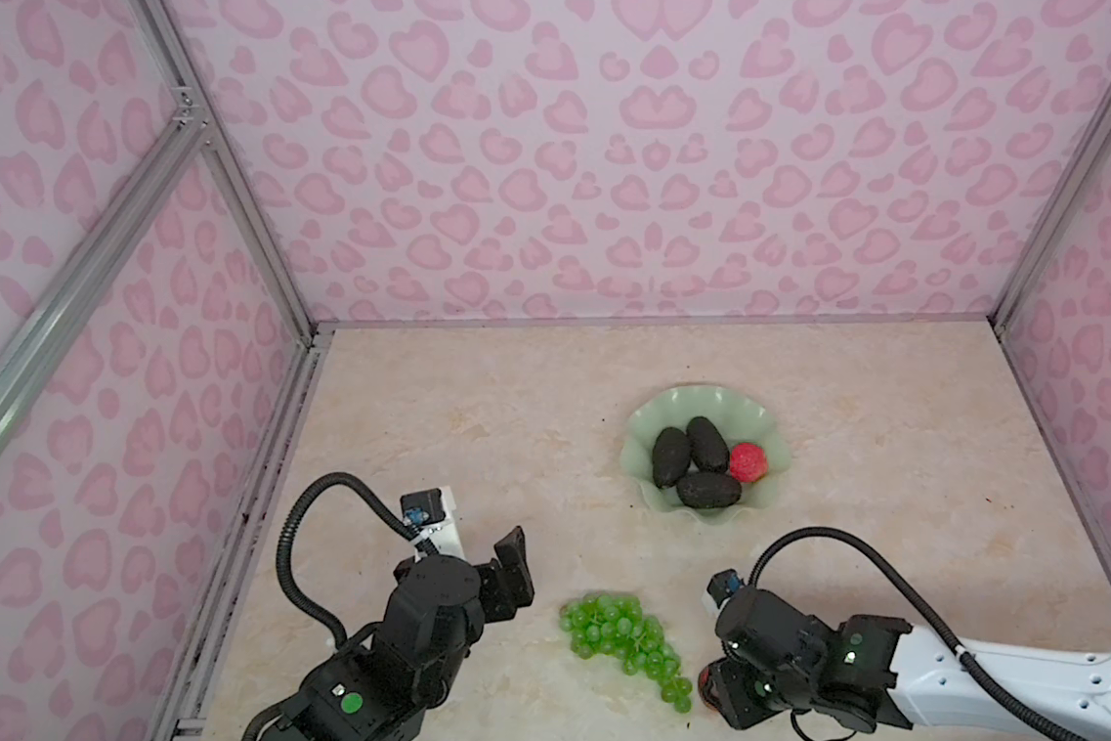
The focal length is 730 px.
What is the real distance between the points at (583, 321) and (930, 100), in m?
0.61
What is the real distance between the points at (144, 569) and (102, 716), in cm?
16.0
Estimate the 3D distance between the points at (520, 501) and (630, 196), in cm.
47.3
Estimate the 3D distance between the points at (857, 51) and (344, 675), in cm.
90.6
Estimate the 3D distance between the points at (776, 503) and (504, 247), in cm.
57.0
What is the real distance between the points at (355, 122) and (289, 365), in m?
0.46
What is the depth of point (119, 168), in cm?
83.9
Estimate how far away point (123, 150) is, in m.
0.84
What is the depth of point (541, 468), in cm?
105.5
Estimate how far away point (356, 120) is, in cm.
98.7
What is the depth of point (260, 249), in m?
1.12
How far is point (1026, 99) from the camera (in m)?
0.97
